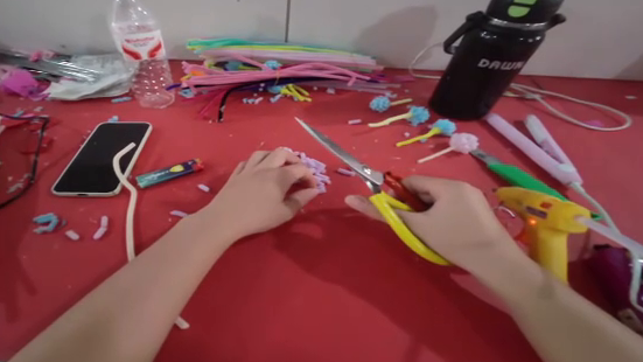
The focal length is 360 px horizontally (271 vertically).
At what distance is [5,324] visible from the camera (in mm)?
277

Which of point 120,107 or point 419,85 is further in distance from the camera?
point 419,85

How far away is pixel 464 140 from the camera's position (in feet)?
1.613

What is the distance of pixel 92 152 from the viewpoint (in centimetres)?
40.9

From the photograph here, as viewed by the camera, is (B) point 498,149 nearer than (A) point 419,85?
Yes

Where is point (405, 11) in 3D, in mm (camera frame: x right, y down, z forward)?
(128, -344, 544)

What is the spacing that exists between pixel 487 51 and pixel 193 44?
0.429m

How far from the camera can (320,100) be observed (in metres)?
0.576

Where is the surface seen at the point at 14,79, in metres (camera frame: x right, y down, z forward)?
(-0.521, -0.225, 0.516)

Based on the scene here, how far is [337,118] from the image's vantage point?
0.536m

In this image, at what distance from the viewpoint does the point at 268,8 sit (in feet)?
1.748

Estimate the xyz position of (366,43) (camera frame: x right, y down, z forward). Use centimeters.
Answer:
(7.4, -30.4, 59.1)

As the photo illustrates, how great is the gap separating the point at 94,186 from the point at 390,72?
0.518 metres

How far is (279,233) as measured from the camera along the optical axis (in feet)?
1.232

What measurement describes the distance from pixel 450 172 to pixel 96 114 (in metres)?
0.511

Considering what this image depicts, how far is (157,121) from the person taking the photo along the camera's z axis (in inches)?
19.37

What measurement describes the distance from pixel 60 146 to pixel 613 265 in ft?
2.038

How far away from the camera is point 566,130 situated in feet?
1.876

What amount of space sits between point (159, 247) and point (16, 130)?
1.215ft

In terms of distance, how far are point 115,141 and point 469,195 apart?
16.04 inches
